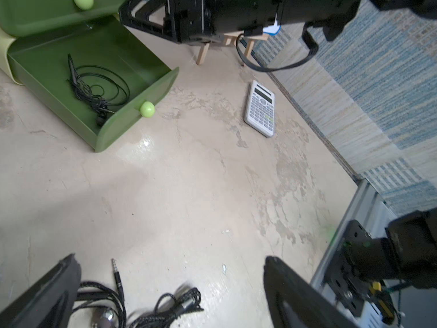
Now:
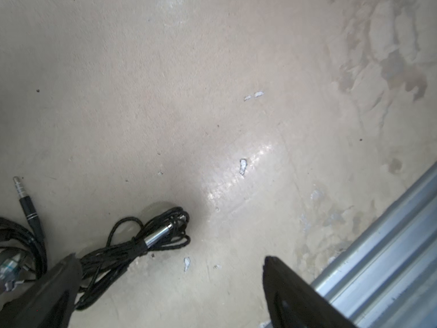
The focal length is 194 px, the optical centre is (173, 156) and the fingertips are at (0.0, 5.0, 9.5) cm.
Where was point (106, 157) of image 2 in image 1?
[159, 253]
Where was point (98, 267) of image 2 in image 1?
[151, 326]
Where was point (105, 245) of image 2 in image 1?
[153, 312]
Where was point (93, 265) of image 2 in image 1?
[148, 324]
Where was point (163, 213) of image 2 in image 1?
[187, 292]
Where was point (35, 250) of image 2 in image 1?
[119, 308]
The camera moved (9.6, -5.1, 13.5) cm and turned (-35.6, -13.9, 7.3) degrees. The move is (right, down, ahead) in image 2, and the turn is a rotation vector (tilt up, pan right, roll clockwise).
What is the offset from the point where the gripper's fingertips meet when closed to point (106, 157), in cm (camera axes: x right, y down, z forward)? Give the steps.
Match in image 1: (159, 253)
Lens distortion: small
Corrected for the turn = (159, 253) rotated by (35.6, 13.9, -7.3) degrees = (211, 123)
Disparity in x = 211 - 106 = 105 px
Pixels from centre = 211 - 173 = 38 px
Depth = (focal length * move right - pixels from centre * move ahead) / disparity = (194 * 9.6 - 38 * 13.5) / 105 = (1862.4 - 513) / 105 = 1349.4 / 105 = 12.9 cm
Right of the camera = (x - centre x) * depth / focal length = (106 - 173) * 12.9 / 194 = -4.5 cm
Down from the camera = (y - centre y) * depth / focal length = (157 - 156) * 12.9 / 194 = 0.1 cm
From the fingertips = (right, down, depth) - fingertips = (-4.5, 0.1, 12.9) - (0.0, 5.0, 9.5) = (-4.5, -4.9, 3.4) cm
Between the fingers? no
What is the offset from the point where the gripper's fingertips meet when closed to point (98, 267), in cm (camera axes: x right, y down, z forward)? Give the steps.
Match in image 1: (151, 326)
Lens distortion: small
Corrected for the turn = (151, 326) rotated by (35.6, 13.9, -7.3) degrees = (209, 174)
Disparity in x = 209 - 98 = 111 px
Pixels from centre = 209 - 173 = 36 px
Depth = (focal length * move right - pixels from centre * move ahead) / disparity = (194 * 9.6 - 36 * 13.5) / 111 = (1862.4 - 486) / 111 = 1376.4 / 111 = 12.4 cm
Right of the camera ≈ -4.7 cm
Down from the camera ≈ 6.7 cm
From the fingertips = (right, down, depth) - fingertips = (-4.7, 6.7, 12.4) - (0.0, 5.0, 9.5) = (-4.7, 1.7, 2.9) cm
Between the fingers? no
